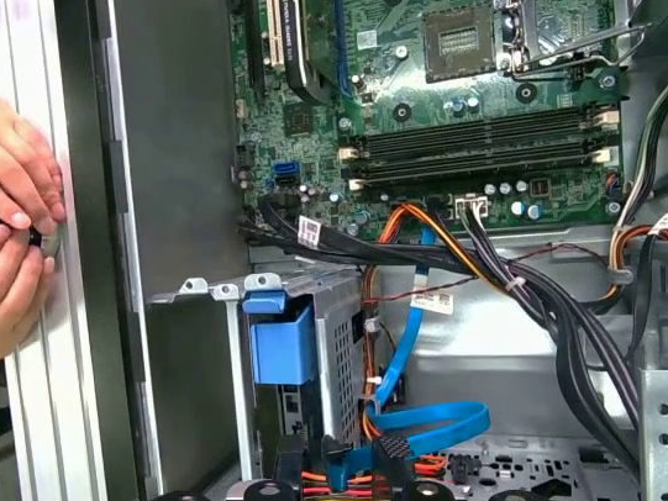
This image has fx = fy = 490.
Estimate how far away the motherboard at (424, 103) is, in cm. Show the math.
Real size ≈ 24.4 cm
Endpoints: (236, 103), (619, 103)
Size in pixels = 619 − 236 = 383 px
Distance from the camera = focal length × real size / size in pixels = 490 × 24.4 / 383 = 31.2 cm
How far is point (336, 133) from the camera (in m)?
0.337
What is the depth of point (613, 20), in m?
0.274
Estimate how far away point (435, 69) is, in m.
0.312
